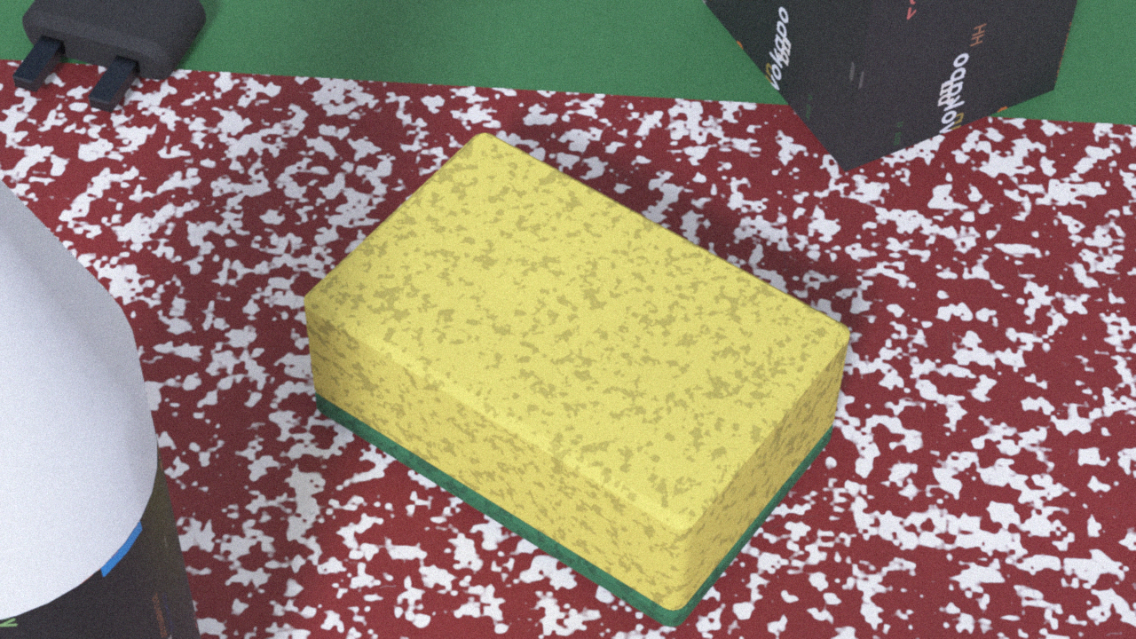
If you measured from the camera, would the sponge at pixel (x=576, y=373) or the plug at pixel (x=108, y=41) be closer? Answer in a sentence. The sponge is the nearer one.
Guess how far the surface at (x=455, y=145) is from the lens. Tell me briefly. Estimated at 56.6 centimeters.
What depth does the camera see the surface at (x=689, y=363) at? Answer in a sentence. I'd say 46.9 centimeters.
